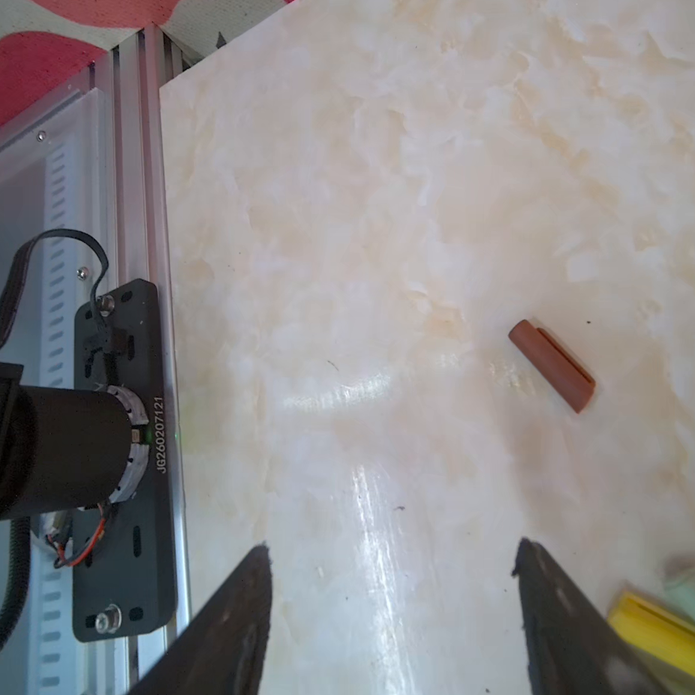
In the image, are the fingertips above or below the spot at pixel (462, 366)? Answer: Below.
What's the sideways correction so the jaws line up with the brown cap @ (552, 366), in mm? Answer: Right by 70 mm.
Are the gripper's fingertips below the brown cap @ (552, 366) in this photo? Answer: Yes.
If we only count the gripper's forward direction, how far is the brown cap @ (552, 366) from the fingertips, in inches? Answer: 3.4 in.
